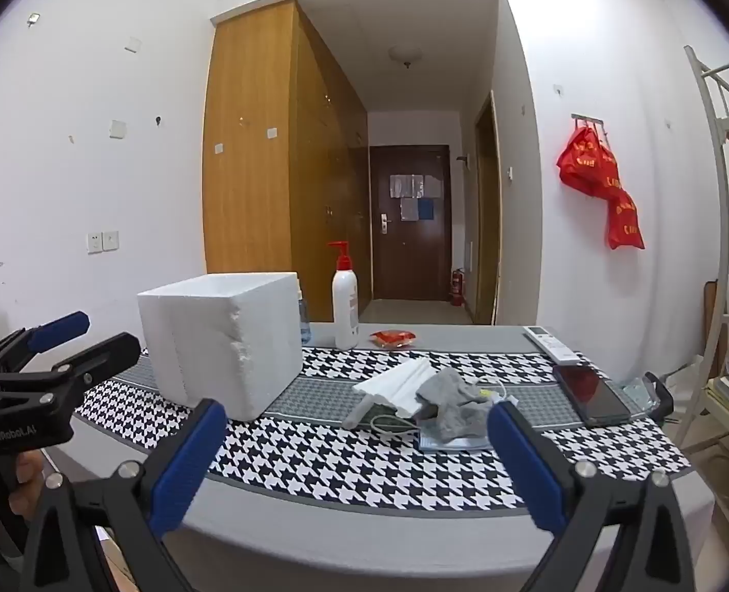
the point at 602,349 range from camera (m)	1.3
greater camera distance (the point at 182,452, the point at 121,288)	point at 121,288
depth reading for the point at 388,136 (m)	3.8
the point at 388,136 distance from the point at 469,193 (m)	1.4
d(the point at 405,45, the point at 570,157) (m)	1.8
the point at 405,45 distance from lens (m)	2.0
